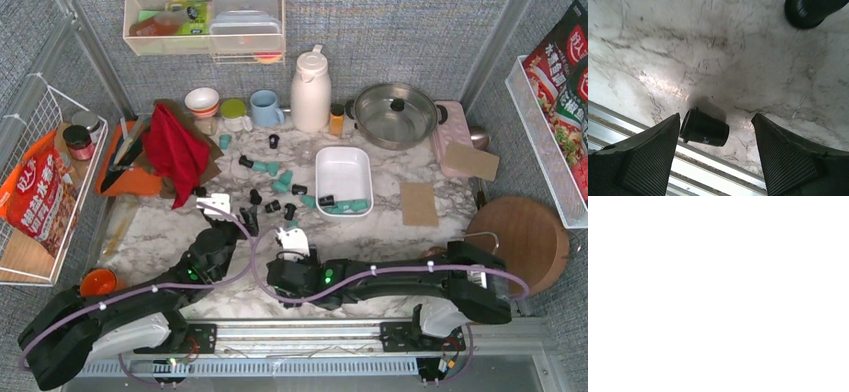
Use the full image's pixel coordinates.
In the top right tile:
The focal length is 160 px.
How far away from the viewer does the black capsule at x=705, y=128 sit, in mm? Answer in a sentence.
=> The distance between the lens and the black capsule at x=705, y=128 is 147 mm.
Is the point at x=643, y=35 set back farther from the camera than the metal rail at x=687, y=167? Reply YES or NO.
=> NO
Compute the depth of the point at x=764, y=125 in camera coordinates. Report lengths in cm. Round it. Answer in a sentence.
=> The estimated depth of the point at x=764, y=125 from the camera is 12 cm.
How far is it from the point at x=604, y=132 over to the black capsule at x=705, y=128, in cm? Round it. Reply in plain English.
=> Straight-line distance, the point at x=604, y=132 to the black capsule at x=705, y=128: 13 cm.
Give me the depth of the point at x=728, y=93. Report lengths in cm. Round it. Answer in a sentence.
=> Looking through the camera, the point at x=728, y=93 is about 17 cm away.
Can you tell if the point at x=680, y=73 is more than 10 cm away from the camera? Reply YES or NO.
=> YES
